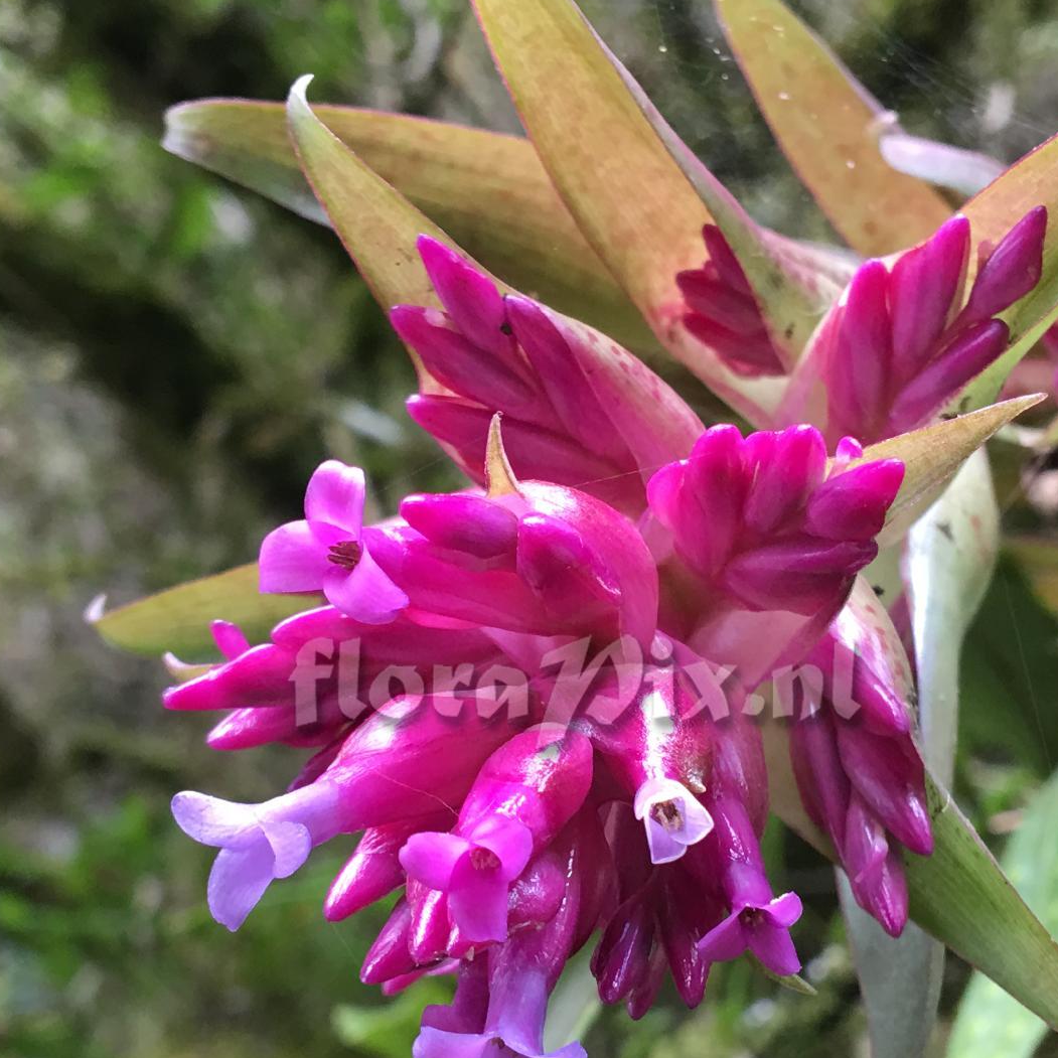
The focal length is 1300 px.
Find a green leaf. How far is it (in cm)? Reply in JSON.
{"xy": [916, 956], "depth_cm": 11.7}
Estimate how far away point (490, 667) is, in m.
0.110
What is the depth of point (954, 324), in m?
0.115
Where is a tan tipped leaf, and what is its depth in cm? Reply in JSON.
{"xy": [987, 1009], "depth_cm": 16.6}
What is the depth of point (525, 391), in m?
0.116
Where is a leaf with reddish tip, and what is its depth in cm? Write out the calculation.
Location: (433, 183)
Edges: (179, 103), (650, 336)
Apparent span = sqrt((650 - 179)^2 + (336 - 103)^2) = 525 px
Real span ≈ 5.7 cm
Depth = focal length * real span / apparent span = 1300 * 5.7 / 525 = 14.1 cm
